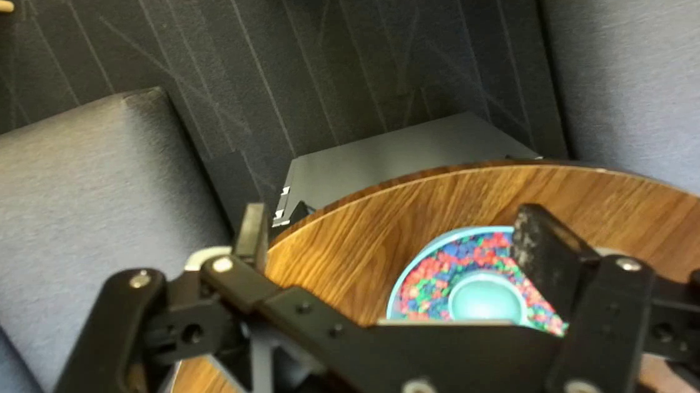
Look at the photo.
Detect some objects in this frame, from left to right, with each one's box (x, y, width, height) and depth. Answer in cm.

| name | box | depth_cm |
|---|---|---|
| gray metal box | [273, 113, 267, 114] | 119.2 |
| light blue bowl | [386, 226, 141, 99] | 39.6 |

